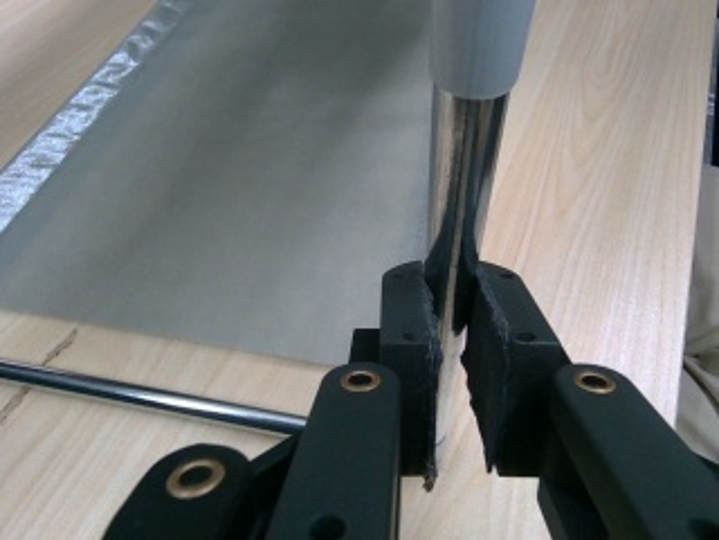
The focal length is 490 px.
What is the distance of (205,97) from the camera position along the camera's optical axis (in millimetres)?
342

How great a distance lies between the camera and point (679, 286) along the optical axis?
23.0 cm

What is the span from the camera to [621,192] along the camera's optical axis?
26.7 centimetres

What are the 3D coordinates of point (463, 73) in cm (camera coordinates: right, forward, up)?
(1.4, 6.6, 2.7)

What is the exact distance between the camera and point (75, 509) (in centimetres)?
20.0

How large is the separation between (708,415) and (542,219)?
15.0cm

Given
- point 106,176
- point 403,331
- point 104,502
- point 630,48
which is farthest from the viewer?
point 630,48

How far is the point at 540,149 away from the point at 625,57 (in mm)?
126

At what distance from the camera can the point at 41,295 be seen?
0.851ft

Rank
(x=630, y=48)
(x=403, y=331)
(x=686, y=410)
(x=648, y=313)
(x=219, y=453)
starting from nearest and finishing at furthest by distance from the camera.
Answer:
(x=219, y=453) → (x=403, y=331) → (x=648, y=313) → (x=686, y=410) → (x=630, y=48)

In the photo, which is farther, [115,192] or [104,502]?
[115,192]

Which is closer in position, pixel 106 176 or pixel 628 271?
pixel 628 271

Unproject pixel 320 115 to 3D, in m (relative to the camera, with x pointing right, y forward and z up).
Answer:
(-0.025, 0.322, 0.101)

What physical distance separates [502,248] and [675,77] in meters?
0.204

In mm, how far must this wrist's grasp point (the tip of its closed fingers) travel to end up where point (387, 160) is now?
196

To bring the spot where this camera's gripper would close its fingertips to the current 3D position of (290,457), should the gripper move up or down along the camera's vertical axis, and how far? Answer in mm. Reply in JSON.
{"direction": "down", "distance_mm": 18}

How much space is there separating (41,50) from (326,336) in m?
0.337

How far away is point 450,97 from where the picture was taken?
2.74 inches

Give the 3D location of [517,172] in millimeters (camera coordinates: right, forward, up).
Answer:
(94, 282, 58)

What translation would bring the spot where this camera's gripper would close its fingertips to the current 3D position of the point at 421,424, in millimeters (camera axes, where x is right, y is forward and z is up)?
(-10, -32, -18)

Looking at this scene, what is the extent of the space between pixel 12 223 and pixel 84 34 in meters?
0.193

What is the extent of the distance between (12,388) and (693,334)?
405 mm

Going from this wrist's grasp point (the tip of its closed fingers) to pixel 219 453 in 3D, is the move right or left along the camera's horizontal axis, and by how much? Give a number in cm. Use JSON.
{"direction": "left", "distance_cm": 3.7}

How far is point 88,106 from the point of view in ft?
1.134

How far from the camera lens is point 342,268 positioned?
0.830ft

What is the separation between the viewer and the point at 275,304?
0.802ft

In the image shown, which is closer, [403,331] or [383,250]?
[403,331]
